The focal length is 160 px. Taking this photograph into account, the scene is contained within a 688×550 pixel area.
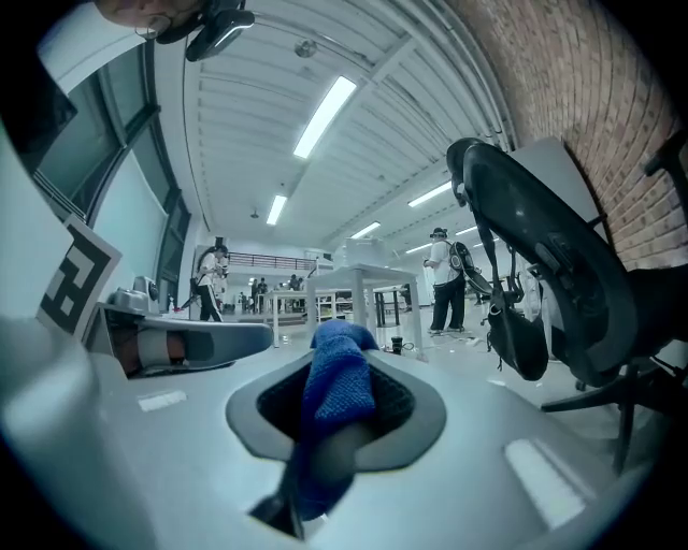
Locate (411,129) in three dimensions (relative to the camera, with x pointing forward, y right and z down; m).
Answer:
(1.806, 1.009, -2.038)

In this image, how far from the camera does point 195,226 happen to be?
2.825m

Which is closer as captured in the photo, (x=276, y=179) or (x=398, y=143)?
(x=398, y=143)

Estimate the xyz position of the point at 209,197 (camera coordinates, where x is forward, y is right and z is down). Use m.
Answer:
(2.723, -2.806, -1.558)

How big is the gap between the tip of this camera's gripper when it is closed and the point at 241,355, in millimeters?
67

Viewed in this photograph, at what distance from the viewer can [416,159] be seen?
7.831ft

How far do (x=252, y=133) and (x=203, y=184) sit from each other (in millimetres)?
1552

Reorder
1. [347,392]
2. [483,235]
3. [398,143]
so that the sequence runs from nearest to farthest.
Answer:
1. [347,392]
2. [483,235]
3. [398,143]

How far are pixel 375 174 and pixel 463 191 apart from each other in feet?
9.365

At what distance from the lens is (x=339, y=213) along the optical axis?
408.0 cm

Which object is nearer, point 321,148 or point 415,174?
point 321,148

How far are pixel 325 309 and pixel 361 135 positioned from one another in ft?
13.825

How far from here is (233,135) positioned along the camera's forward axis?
164.4 centimetres

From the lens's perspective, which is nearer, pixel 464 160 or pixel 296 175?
pixel 464 160

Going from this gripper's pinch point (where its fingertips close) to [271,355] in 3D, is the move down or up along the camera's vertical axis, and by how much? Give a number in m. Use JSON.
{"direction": "down", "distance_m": 0.872}

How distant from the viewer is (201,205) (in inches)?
106.93

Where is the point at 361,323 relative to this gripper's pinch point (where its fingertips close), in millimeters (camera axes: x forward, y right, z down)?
(706, 112, 224)

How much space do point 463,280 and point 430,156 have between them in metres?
2.167

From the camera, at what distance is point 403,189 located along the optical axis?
9.956 ft

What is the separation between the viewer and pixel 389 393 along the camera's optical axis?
6.2 cm

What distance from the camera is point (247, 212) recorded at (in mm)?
3535

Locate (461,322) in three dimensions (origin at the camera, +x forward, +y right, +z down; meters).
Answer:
(1.858, 1.631, 0.713)

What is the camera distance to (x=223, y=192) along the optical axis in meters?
2.718

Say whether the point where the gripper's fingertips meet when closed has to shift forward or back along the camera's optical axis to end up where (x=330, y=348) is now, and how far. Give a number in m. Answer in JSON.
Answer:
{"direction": "back", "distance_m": 0.030}

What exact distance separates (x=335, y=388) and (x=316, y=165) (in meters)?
3.082

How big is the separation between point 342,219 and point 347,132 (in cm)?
257.3

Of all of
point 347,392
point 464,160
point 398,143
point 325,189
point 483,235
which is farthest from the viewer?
point 325,189
